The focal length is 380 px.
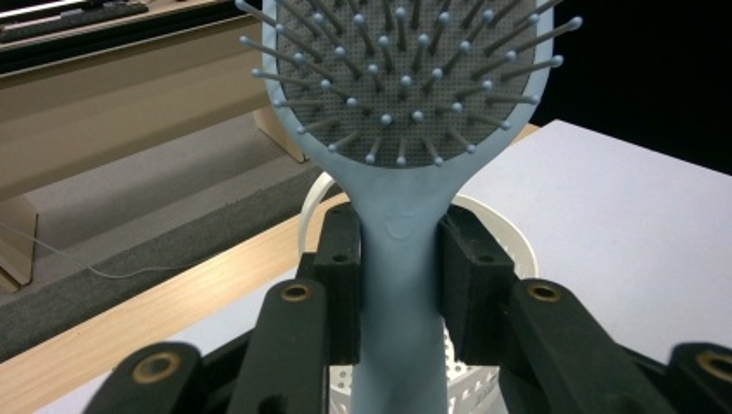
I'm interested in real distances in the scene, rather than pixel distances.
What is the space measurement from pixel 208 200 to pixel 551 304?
180.3 centimetres

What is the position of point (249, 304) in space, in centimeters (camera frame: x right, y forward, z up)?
(-10.5, 34.2, -9.0)

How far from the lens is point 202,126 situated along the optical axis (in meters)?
1.53

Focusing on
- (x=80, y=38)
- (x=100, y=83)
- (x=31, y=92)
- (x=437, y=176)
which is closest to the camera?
(x=437, y=176)

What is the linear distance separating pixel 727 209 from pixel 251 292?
473 millimetres

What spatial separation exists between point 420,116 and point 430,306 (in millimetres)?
47

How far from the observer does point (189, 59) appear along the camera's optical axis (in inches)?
54.17

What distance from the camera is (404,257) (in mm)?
92

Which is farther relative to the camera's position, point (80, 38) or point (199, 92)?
point (199, 92)

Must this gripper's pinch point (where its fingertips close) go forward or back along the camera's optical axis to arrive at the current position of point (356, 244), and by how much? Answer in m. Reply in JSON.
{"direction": "back", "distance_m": 0.029}

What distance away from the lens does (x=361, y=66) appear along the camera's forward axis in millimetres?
83

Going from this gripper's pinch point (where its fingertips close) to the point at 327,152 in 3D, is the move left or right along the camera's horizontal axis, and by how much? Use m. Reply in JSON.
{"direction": "left", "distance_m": 0.019}

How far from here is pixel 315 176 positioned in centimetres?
177.5

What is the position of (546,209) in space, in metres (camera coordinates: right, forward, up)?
(0.194, 0.397, -0.004)

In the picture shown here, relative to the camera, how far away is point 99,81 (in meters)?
1.23

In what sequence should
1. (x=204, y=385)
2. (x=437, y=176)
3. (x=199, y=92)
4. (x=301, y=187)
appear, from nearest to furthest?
(x=204, y=385) → (x=437, y=176) → (x=199, y=92) → (x=301, y=187)

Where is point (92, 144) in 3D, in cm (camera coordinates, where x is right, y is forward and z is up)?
(-95.1, 129.6, 21.8)

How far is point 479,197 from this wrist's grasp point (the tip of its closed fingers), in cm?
33.6

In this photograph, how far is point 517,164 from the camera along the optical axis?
1.530 ft

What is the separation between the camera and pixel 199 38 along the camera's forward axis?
1.36 metres

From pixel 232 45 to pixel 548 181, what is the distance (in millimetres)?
1373

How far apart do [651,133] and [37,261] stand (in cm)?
207.8

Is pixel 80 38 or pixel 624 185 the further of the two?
pixel 80 38

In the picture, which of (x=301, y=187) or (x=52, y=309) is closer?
(x=52, y=309)

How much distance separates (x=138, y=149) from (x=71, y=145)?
0.676ft

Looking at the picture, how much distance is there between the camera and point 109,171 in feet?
6.62

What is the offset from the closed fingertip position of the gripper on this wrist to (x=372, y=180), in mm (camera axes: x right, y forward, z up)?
(-9, -24, 13)
